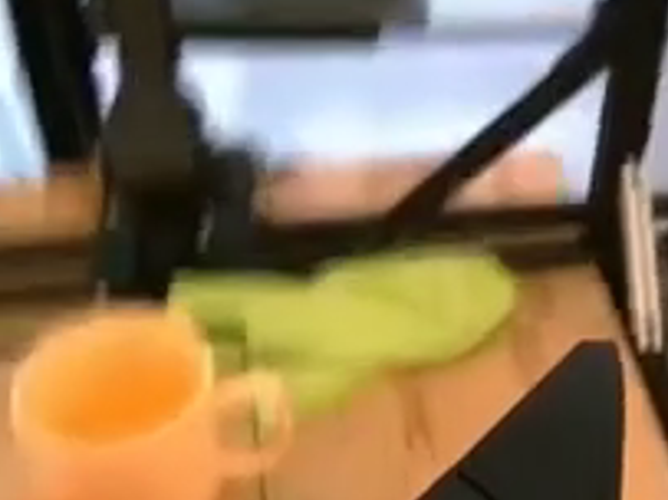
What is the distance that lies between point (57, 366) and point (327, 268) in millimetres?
325

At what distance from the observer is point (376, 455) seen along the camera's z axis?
0.78m

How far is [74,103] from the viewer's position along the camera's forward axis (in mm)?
1185

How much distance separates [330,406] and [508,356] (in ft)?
0.48

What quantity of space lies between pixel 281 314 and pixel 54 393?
271 mm

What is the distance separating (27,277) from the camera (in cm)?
95.4

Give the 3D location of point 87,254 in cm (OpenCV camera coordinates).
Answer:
(-20.1, 0.3, 97.1)

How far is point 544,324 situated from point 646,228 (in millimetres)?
118

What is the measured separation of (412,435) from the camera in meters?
0.80

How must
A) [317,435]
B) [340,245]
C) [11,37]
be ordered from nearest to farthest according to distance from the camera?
[317,435]
[340,245]
[11,37]

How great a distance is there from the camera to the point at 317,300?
88.7cm

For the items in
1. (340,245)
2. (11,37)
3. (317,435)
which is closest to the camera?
(317,435)

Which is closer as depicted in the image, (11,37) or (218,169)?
(218,169)

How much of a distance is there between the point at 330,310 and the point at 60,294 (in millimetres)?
222

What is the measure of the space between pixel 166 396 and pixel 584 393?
22.33 inches

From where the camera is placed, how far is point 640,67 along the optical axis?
805 millimetres

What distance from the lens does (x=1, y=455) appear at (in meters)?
0.81

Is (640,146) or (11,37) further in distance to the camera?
(11,37)

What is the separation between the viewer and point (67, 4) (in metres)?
1.13

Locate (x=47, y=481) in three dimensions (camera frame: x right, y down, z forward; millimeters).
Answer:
(-140, 117, 591)

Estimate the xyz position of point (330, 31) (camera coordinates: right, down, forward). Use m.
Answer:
(0.000, -0.238, 1.176)

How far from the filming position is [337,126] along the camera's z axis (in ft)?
8.75
